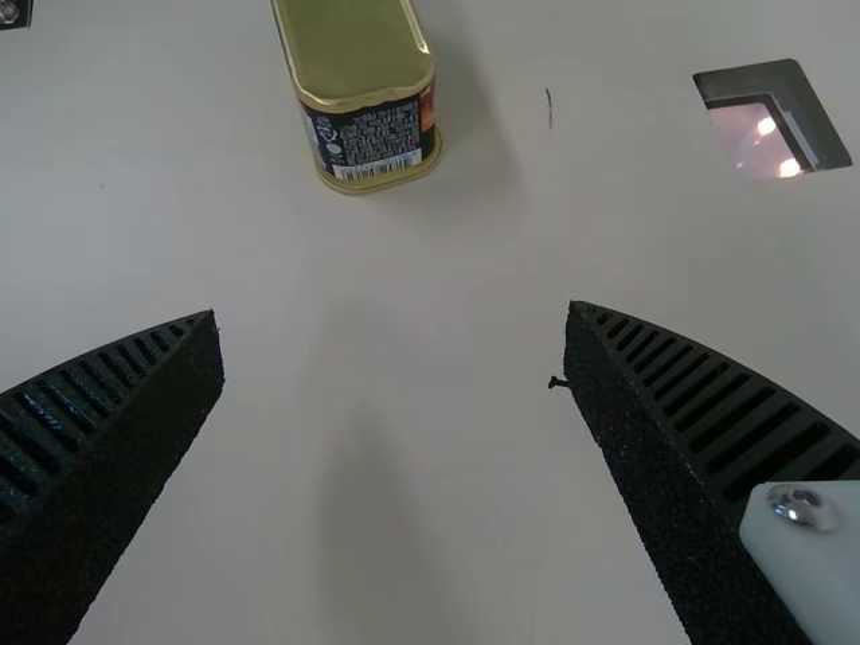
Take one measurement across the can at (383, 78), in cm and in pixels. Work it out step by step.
True span ≈ 5.0 cm
Edge pixels: (300, 102), (433, 65)
Span in the image = √((433 − 300)² + (102 − 65)²) = 138 px
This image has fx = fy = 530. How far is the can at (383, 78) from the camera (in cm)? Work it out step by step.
Distance from the camera = focal length × true span ÷ span in the image = 530 × 5.0 ÷ 138 = 19.2 cm
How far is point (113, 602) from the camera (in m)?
0.18
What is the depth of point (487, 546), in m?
0.18
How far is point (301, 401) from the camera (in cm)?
20.2
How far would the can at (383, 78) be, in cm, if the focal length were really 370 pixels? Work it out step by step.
Distance from the camera = focal length × true span ÷ span in the image = 370 × 5.0 ÷ 138 = 13.4 cm
